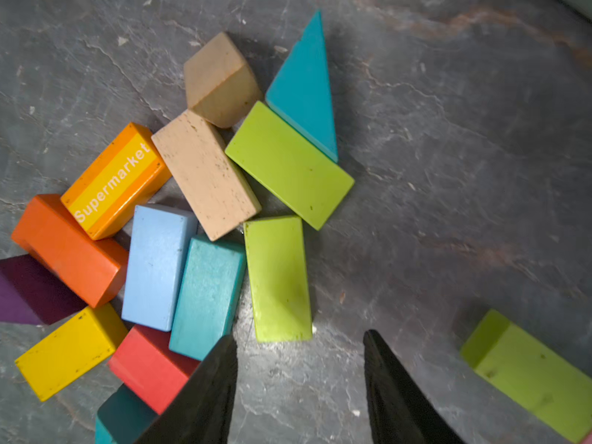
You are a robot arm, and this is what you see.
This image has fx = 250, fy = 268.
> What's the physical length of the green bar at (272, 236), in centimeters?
6.0 cm
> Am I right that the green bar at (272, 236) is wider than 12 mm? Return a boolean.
True
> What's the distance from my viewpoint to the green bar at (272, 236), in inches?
5.0 in
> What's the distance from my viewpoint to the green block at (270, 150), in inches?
4.8 in
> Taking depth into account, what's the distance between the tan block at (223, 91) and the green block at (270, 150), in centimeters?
3.1 cm
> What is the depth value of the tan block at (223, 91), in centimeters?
10.4 cm
